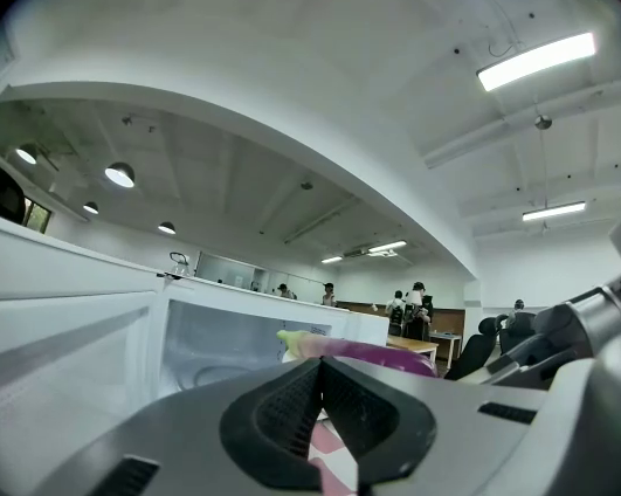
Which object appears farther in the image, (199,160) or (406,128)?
(199,160)

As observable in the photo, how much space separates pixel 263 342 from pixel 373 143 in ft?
7.078

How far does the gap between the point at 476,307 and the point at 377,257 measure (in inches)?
116.79

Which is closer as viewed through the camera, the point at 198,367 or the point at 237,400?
the point at 237,400

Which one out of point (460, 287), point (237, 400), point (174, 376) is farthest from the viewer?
point (460, 287)

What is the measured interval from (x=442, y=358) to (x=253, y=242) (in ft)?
18.898

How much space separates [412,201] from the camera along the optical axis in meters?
1.952

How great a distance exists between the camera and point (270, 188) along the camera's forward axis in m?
3.497

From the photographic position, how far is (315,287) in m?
5.135

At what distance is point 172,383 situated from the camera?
22.6 centimetres

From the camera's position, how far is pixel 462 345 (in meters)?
2.879

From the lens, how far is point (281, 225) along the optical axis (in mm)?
4782

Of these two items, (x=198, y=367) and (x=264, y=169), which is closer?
(x=198, y=367)

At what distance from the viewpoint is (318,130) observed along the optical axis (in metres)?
1.418

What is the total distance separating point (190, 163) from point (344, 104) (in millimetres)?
3011

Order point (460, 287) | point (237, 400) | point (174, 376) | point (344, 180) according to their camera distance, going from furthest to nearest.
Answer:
point (460, 287)
point (344, 180)
point (174, 376)
point (237, 400)

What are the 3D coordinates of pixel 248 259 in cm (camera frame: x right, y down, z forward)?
(-178.6, 30.4, 494.1)

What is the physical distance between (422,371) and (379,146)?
7.430 ft

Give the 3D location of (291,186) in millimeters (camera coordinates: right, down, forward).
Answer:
(-359, -1184, 3332)

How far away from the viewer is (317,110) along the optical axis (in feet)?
4.857

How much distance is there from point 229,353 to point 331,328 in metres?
0.333

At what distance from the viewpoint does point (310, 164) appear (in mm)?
1477

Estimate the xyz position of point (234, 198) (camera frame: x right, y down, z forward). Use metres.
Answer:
(-1.784, -1.192, 3.970)
